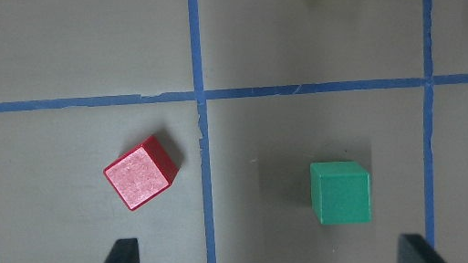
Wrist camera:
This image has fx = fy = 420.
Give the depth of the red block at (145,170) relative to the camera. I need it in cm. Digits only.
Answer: 40.4
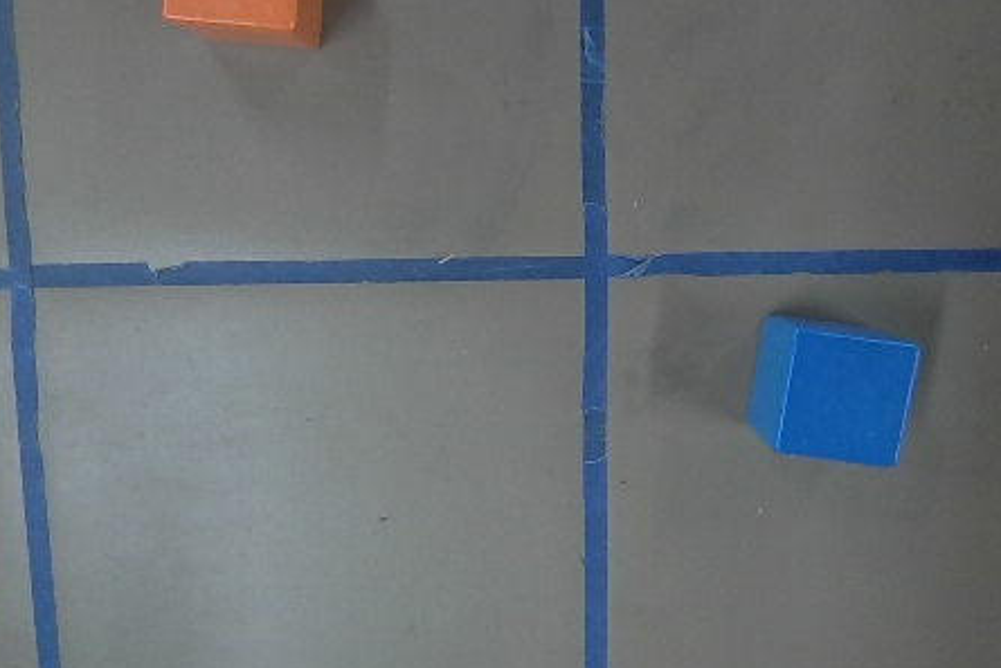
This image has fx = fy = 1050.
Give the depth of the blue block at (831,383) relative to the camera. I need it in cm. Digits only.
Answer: 39.5
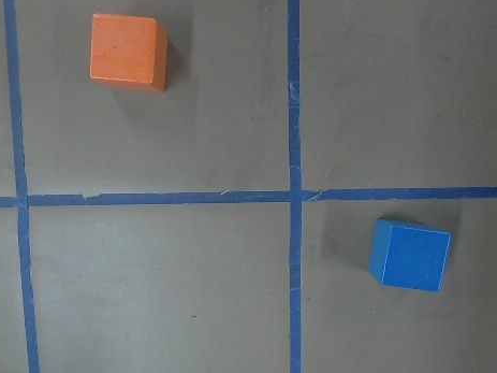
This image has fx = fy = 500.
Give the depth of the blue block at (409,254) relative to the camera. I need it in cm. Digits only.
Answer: 39.5
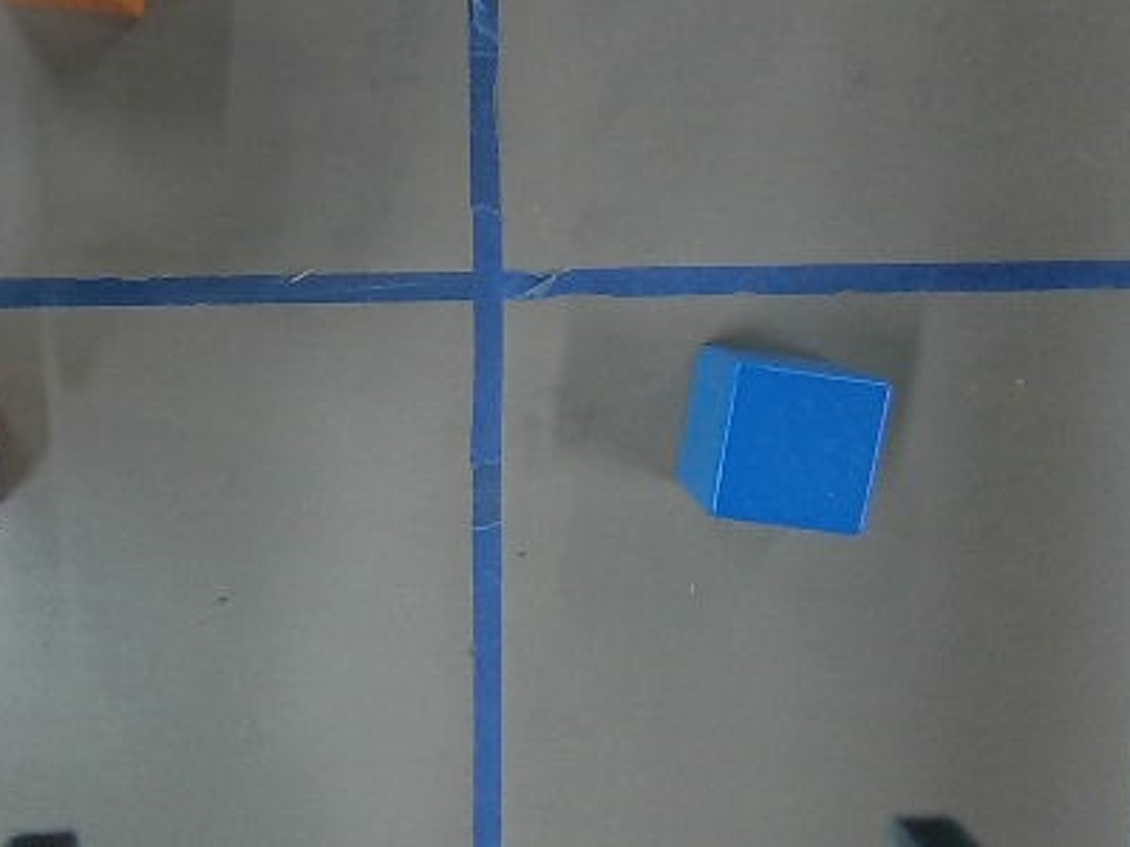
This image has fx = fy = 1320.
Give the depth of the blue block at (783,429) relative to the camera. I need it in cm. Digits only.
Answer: 40.0
